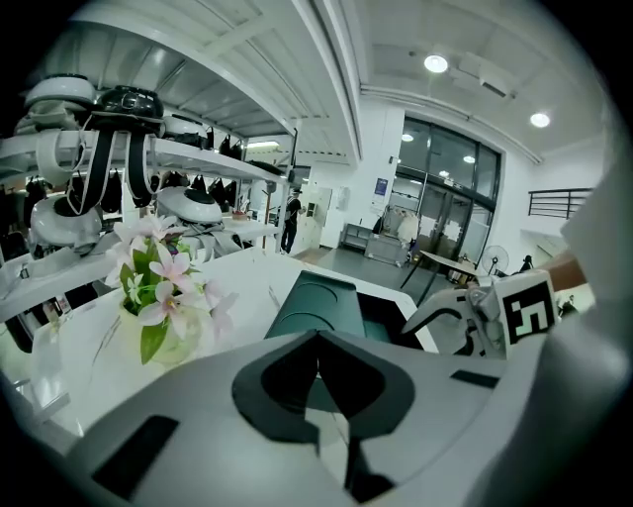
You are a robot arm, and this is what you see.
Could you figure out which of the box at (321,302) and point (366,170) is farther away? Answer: Point (366,170).
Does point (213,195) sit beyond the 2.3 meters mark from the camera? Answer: No.
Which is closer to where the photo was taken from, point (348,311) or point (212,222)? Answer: Point (348,311).
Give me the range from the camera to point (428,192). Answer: 3.58 meters.
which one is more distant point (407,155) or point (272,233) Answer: Point (407,155).
